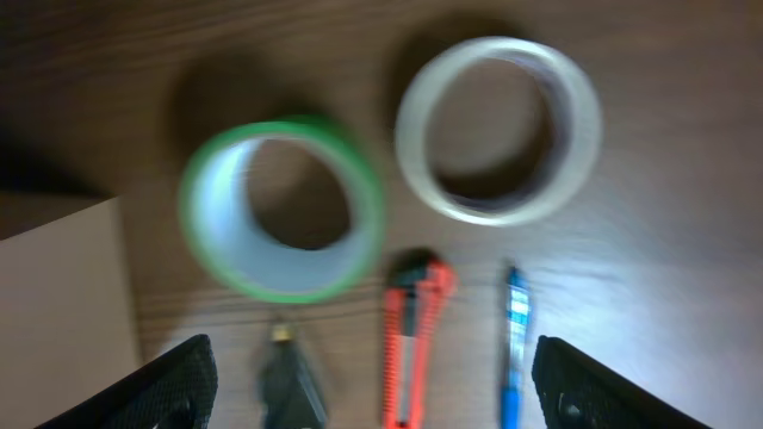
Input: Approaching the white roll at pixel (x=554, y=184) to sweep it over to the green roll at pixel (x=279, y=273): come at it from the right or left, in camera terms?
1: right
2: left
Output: 1
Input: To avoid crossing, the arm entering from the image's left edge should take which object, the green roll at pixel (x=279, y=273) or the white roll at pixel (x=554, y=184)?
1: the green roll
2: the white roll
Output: 1
